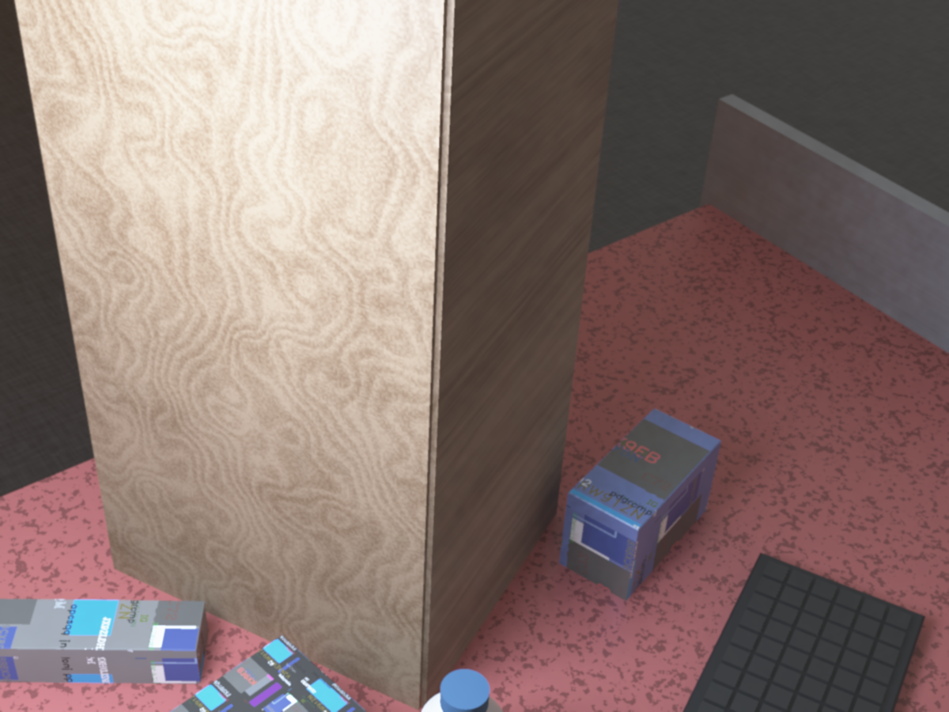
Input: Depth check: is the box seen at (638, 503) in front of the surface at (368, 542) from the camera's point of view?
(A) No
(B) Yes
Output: A
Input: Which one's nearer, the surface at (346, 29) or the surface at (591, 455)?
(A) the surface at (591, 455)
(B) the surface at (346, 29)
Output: B
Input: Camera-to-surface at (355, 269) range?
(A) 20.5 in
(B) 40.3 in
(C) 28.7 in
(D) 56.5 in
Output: C
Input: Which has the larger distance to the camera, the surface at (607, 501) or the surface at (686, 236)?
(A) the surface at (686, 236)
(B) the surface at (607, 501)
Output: A
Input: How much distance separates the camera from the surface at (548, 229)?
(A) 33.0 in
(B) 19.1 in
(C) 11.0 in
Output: A
